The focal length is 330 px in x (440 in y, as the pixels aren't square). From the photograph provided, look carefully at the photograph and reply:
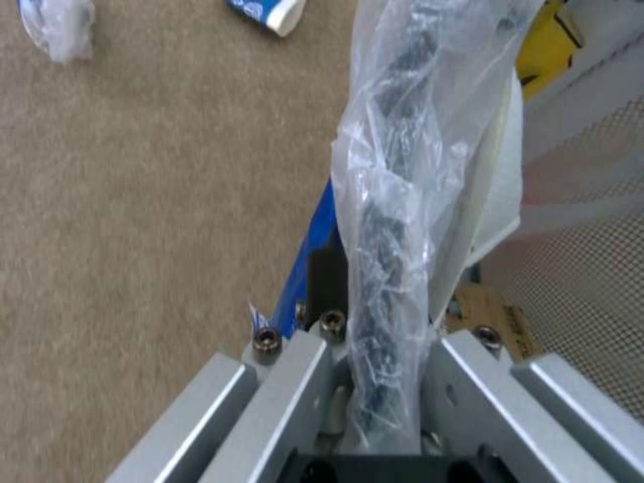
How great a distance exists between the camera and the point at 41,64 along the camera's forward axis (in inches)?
16.77

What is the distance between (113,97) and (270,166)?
21.7 centimetres

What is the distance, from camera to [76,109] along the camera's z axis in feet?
1.35

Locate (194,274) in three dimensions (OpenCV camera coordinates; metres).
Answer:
(-0.145, 0.025, 0.372)

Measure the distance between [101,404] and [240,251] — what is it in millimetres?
182

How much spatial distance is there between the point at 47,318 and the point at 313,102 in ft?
1.19

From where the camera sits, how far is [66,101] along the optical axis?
1.361 feet

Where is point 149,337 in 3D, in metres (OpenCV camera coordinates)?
(-0.185, 0.075, 0.350)

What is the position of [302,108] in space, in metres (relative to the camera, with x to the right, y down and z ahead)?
(-0.026, -0.138, 0.444)

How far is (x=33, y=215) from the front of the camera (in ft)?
1.22

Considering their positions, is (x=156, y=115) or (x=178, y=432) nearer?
(x=178, y=432)

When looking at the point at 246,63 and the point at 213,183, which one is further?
the point at 246,63

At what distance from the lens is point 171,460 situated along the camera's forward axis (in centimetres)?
5.9

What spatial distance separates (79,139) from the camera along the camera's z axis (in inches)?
15.86

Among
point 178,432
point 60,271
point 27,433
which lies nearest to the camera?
point 178,432

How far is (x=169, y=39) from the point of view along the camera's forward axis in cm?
45.4

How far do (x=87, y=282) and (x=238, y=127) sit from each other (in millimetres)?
221

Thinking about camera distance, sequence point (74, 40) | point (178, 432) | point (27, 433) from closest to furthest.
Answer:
point (178, 432)
point (27, 433)
point (74, 40)

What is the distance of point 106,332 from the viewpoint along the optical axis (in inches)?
13.68

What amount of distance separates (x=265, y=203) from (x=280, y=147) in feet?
0.21

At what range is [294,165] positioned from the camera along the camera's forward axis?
0.42 metres

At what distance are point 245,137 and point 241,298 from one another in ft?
0.53

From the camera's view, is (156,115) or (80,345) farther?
(156,115)
